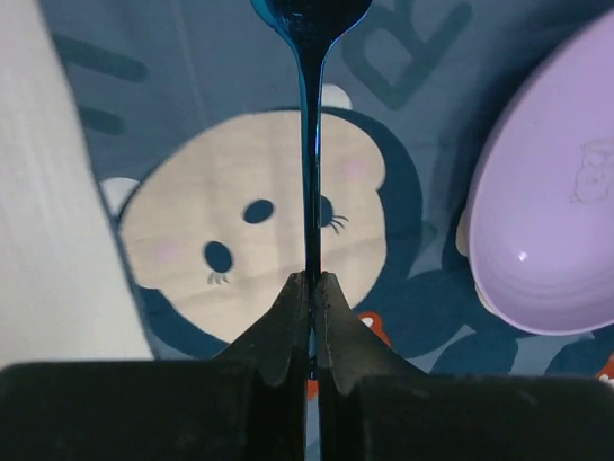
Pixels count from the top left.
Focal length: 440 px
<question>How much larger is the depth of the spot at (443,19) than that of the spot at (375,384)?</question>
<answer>6.3 inches</answer>
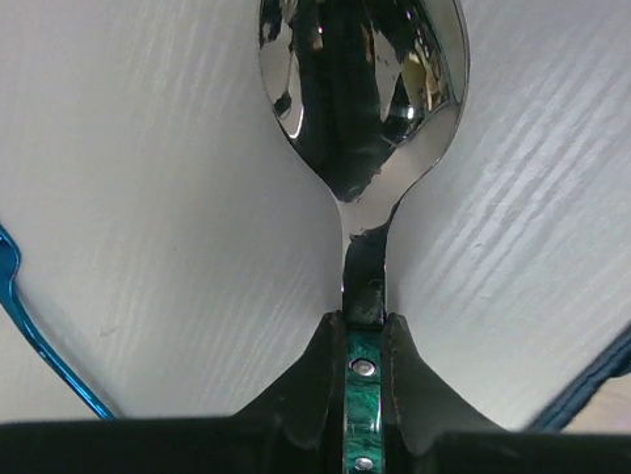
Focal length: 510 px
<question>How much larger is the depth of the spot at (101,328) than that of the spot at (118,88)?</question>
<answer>1.6 inches</answer>
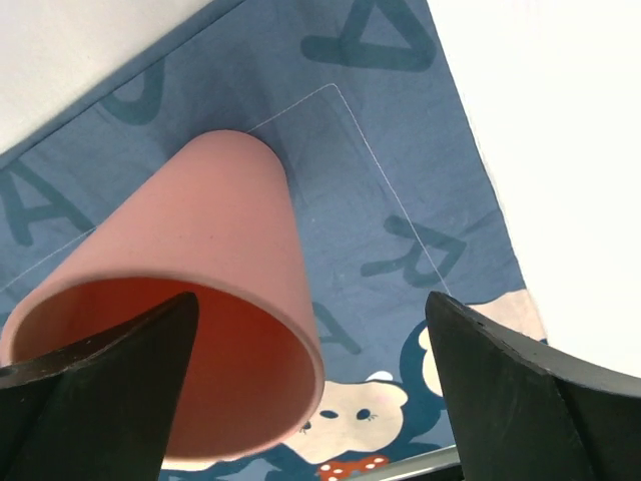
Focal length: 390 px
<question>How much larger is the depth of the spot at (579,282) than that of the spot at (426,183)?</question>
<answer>2.1 inches</answer>
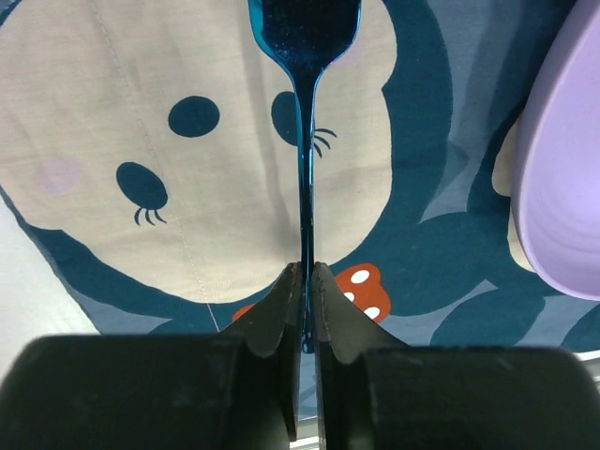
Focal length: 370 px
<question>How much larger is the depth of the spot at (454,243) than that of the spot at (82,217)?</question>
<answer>1.7 inches</answer>
